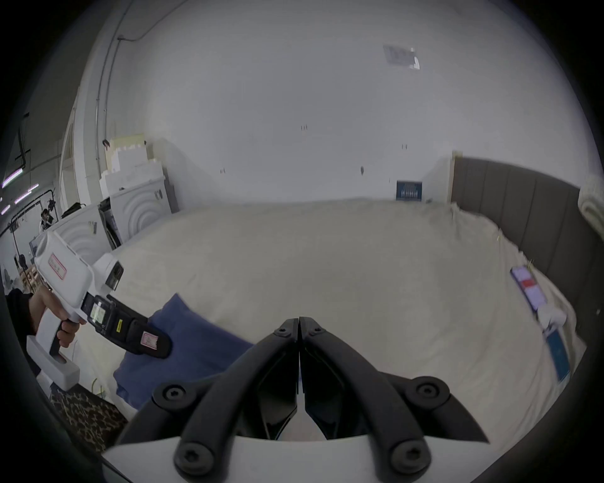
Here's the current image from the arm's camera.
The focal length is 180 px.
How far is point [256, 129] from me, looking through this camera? 100.6 centimeters
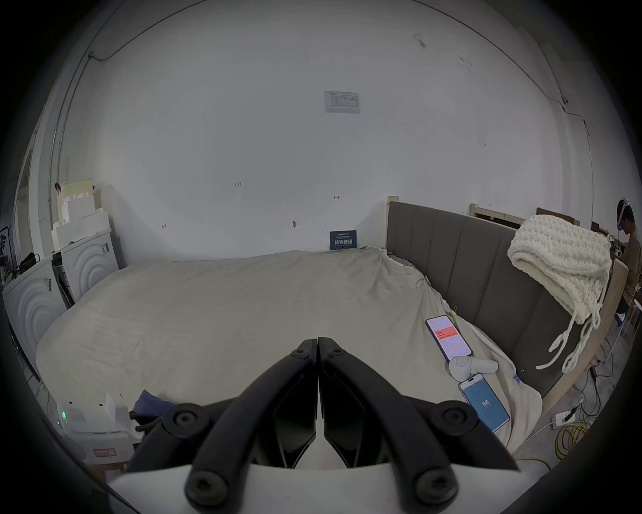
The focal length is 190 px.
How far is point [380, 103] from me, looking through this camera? 94.3 centimeters
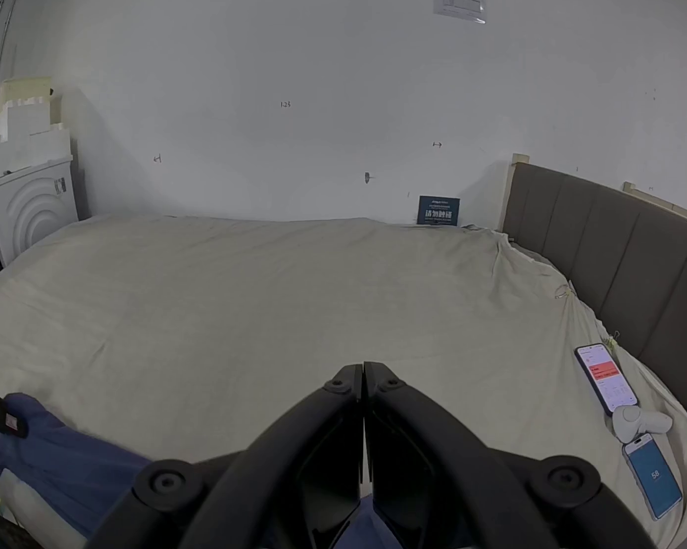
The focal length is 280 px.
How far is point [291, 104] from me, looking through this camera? 94.6 centimeters
